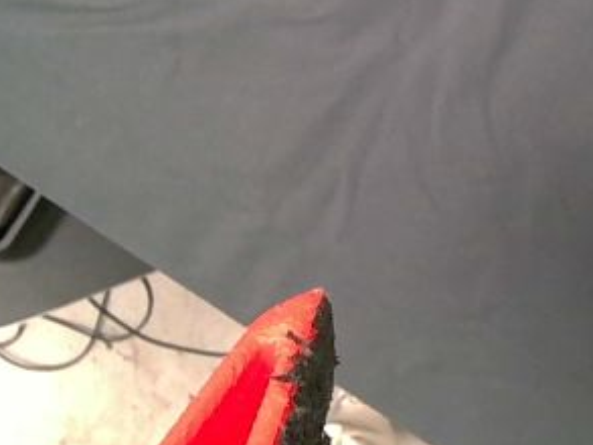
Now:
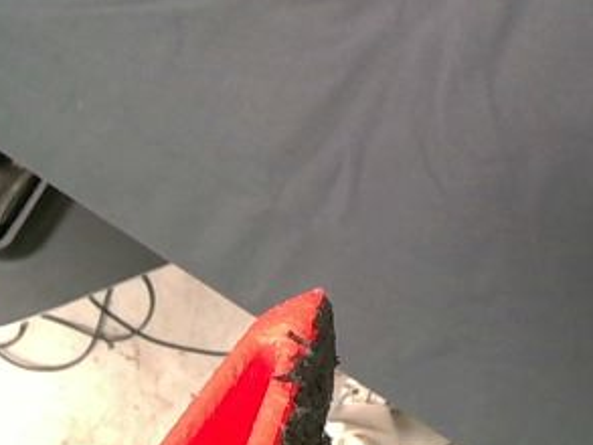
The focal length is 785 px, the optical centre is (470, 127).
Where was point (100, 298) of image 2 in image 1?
[99, 299]
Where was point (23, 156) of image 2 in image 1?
[21, 172]
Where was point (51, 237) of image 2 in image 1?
[50, 239]
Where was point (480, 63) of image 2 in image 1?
[475, 84]
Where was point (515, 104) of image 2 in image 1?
[509, 124]
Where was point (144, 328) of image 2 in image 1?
[143, 328]
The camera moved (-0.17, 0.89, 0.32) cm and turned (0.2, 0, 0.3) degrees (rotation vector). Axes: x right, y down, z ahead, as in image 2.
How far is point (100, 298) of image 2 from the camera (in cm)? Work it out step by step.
Same point in image 1: (99, 299)
Lens distortion: small
Without the rotation = (99, 299) rotated by (-0.2, 0, -0.3) degrees = (100, 304)
Disparity in y = 304 − 298 = 6 px, too small to triangulate
Depth ≈ 135.8 cm
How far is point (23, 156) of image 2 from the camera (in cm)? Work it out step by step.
Same point in image 1: (21, 172)
Lens distortion: small
Without the rotation = (21, 172) rotated by (-0.2, 0, -0.3) degrees = (21, 177)
Disparity in y = 177 − 156 = 21 px
Pixels from centre = 177 − 127 = 50 px
Depth = (focal length × move down − pixels from centre × move ahead) ÷ disparity = (785 × 0.89 − 50 × 0.32) ÷ 21 = (698.65 − 16) ÷ 21 = 682.65 ÷ 21 = 32.5 cm
